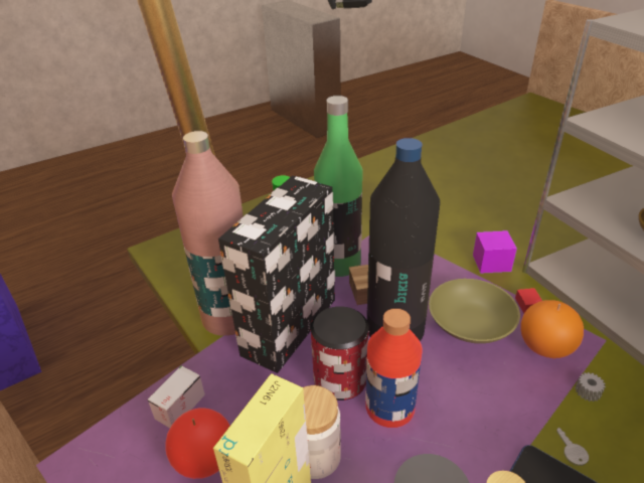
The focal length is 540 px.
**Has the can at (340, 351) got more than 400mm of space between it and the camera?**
Yep

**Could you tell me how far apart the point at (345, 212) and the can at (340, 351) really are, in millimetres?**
258mm

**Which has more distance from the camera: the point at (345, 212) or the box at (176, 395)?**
The point at (345, 212) is the more distant one.

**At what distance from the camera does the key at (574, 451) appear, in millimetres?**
Somewhere near 652mm.

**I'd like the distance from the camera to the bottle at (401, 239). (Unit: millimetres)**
668mm, roughly.

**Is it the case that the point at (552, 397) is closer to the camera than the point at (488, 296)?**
Yep

